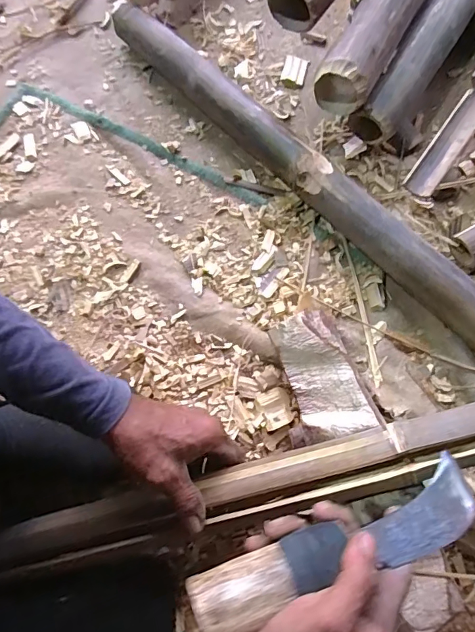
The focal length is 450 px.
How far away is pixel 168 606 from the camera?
468 millimetres

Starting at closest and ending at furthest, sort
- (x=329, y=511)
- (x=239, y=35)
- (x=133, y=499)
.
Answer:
(x=329, y=511) → (x=133, y=499) → (x=239, y=35)

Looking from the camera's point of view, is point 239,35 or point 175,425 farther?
point 239,35

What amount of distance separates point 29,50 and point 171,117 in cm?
22.7

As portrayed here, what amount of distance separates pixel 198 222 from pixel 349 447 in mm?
327

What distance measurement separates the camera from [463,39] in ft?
1.898

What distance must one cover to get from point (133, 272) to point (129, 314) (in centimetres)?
5.2

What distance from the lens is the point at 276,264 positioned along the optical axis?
554 mm

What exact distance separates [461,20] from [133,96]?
432 mm

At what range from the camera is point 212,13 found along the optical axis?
0.646 meters

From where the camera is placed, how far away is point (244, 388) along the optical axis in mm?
519

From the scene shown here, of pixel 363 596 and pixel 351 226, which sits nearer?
pixel 363 596

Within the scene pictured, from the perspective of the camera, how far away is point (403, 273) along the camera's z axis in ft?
1.595

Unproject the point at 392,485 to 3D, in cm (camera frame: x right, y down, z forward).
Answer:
(14.1, 15.3, 40.0)

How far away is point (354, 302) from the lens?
53.2 centimetres

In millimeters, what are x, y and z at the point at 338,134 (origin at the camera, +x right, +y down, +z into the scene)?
(134, -238, 586)

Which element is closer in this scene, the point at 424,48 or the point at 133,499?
the point at 133,499

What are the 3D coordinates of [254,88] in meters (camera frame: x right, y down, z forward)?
(0.025, -0.309, 0.615)

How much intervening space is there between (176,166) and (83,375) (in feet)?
1.070

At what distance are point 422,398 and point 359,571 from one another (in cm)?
25.0

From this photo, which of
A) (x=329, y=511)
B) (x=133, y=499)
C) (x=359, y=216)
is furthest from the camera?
(x=359, y=216)

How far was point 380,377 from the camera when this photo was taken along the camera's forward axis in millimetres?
499

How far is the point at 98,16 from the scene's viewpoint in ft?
2.165
